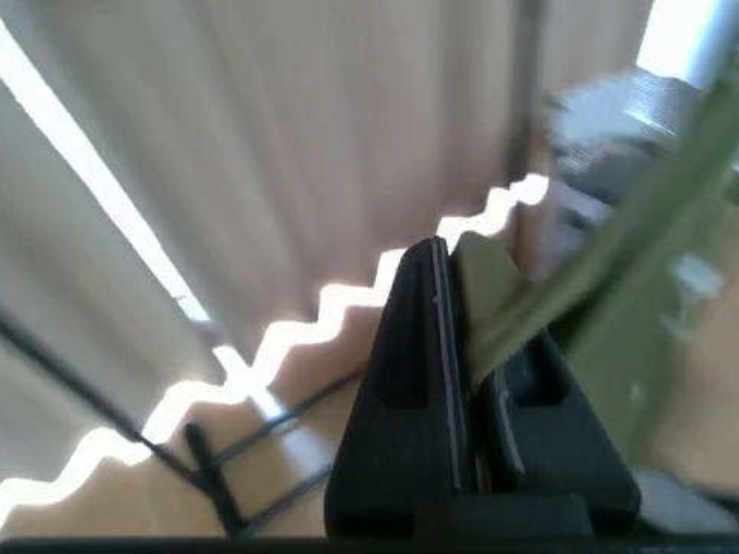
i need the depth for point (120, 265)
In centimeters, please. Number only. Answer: 84.4
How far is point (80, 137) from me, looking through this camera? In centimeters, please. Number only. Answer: 69.5
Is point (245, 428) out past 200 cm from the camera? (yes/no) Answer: no
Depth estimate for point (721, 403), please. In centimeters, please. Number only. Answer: 99.2
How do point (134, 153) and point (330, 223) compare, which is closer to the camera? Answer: point (134, 153)
